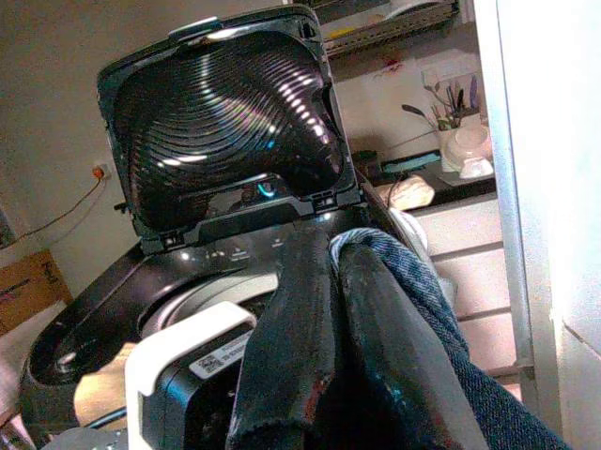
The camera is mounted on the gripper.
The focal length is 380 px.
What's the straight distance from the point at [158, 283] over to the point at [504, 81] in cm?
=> 67.5
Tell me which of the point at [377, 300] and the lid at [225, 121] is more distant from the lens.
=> lid at [225, 121]
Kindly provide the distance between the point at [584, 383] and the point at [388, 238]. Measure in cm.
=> 35.5
